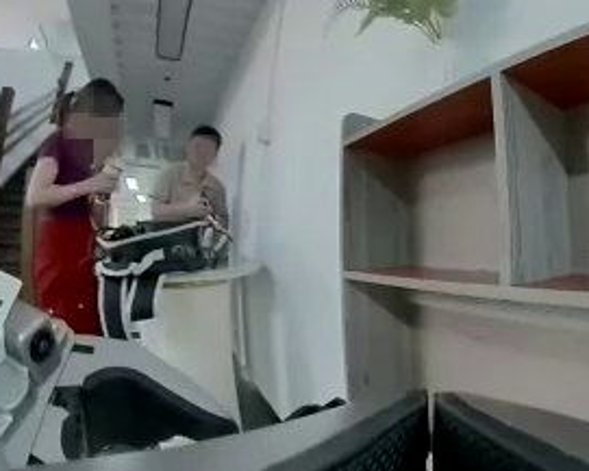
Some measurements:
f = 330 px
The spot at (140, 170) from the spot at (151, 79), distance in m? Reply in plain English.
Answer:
That's roughly 2.13 m.
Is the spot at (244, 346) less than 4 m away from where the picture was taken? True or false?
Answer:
true
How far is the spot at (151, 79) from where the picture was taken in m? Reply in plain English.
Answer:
Roughly 3.59 m from the viewpoint.
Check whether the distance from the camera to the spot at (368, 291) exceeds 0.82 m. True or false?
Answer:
false
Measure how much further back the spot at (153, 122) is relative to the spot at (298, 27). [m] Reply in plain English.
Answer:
Depth difference is 3.39 m.
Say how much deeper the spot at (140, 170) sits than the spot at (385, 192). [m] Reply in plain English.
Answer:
Approximately 4.87 m.
